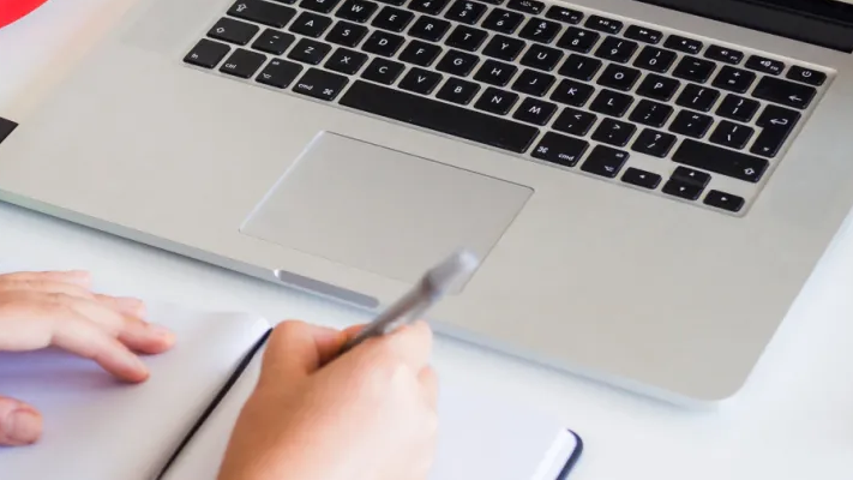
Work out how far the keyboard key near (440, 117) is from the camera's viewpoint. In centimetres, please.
The camera is 96.0 cm from the keyboard key near (440, 117).

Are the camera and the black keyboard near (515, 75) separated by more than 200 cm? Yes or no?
no

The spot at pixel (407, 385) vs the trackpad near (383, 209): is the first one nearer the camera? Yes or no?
yes

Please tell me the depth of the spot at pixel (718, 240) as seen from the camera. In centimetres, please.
About 89.5 cm from the camera.

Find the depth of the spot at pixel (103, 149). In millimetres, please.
The depth is 949 mm.

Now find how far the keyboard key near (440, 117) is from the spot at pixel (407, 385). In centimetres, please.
20.0 cm

